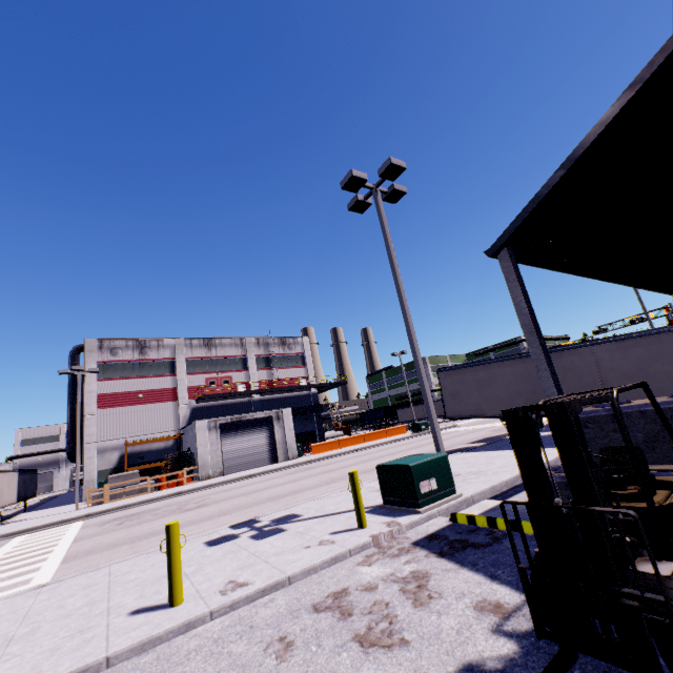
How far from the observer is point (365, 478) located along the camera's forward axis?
603 inches

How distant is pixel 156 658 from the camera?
4230 mm

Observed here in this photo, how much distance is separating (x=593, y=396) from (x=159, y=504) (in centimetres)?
2334

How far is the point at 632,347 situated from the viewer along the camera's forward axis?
12031mm

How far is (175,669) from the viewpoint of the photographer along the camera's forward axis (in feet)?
13.0

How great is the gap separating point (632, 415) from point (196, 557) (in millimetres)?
8773

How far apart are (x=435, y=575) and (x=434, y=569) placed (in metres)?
0.21

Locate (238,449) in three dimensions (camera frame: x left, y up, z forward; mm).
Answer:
(8820, -10141, 30188)

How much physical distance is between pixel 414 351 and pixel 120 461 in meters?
33.3

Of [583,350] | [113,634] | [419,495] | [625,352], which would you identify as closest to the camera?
[113,634]

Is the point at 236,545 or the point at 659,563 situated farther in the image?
the point at 236,545

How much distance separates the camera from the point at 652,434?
15.5 feet

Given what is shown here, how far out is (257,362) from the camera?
42.1m

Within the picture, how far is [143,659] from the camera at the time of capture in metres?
4.26

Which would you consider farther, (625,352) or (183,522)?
(183,522)

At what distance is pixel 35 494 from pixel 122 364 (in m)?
16.9

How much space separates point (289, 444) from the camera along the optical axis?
3231 cm

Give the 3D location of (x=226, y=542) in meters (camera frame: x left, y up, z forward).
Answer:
(2.72, -5.09, 8.33)

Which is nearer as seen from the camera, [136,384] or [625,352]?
[625,352]

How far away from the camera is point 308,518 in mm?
9055

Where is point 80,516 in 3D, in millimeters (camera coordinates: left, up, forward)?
(15005, -10568, 19719)

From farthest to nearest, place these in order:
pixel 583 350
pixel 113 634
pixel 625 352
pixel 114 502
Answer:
1. pixel 114 502
2. pixel 583 350
3. pixel 625 352
4. pixel 113 634

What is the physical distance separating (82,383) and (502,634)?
57.5 meters
